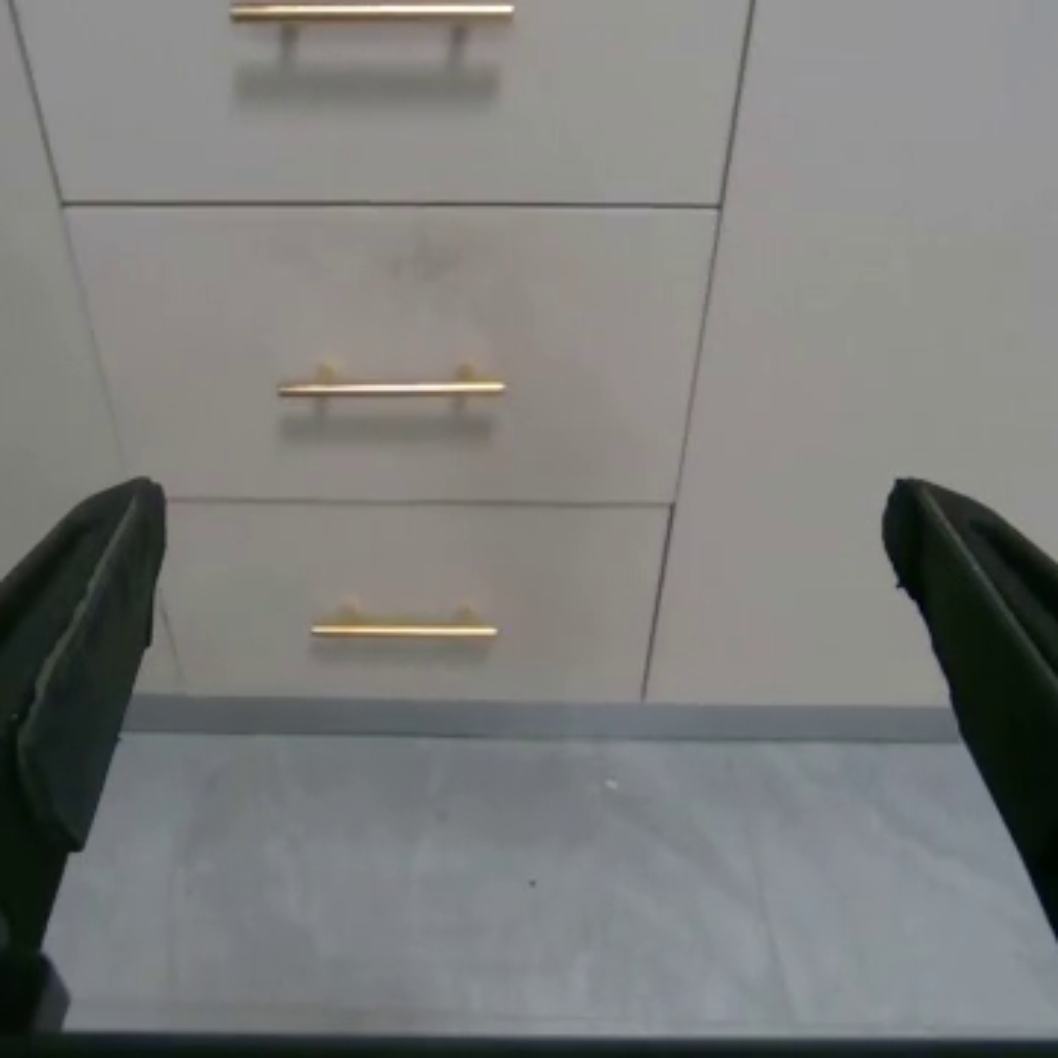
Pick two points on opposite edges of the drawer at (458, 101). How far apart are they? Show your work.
True size ≈ 38.1 cm
Edges: (39, 101), (733, 101)
Size in the image = 733 − 39 = 694 px
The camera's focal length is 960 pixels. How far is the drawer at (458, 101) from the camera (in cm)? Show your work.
Depth = focal length × true size / size in the image = 960 × 38.1 / 694 = 52.7 cm
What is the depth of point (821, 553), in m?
0.695
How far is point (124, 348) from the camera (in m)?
0.623
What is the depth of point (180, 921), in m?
0.782
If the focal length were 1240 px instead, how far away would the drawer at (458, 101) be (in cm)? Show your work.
Depth = focal length × true size / size in the image = 1240 × 38.1 / 694 = 68.1 cm
